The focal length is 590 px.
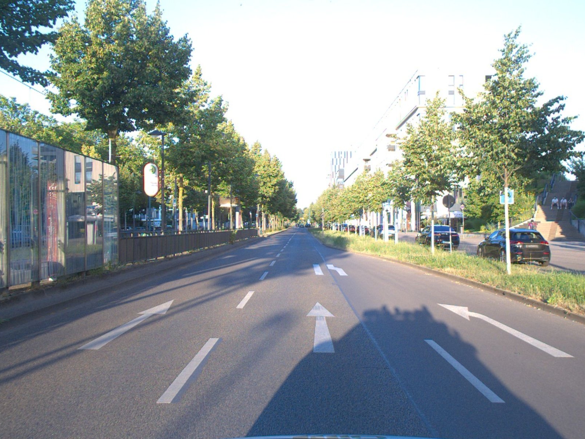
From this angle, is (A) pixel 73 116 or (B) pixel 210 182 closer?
(A) pixel 73 116

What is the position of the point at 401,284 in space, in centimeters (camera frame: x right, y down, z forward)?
(306, 173, 1654)

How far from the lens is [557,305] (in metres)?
11.1

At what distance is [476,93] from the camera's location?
17193 mm

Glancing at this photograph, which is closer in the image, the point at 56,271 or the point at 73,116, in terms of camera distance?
the point at 56,271

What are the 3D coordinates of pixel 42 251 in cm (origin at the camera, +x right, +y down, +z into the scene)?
(-479, 58, 1148)

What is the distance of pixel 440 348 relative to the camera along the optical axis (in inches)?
300

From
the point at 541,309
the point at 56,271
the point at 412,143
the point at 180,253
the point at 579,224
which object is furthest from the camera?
the point at 579,224

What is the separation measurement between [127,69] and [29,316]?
8534 millimetres

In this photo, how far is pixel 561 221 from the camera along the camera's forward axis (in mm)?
50111

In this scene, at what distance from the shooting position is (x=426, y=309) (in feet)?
37.1

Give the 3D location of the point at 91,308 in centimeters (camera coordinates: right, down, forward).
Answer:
(-375, 158, 1113)

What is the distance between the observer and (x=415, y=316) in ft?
34.1

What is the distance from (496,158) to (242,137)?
104 feet

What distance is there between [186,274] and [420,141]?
13744mm

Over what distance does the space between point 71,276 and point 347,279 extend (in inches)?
328

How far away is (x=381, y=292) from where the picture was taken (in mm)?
14385

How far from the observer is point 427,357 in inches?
279

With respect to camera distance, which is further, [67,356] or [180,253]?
[180,253]

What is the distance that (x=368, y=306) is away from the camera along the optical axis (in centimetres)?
1168

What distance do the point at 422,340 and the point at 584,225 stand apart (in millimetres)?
44929

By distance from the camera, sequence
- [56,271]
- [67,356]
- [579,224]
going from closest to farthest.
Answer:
[67,356] < [56,271] < [579,224]

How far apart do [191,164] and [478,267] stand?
15.1 metres
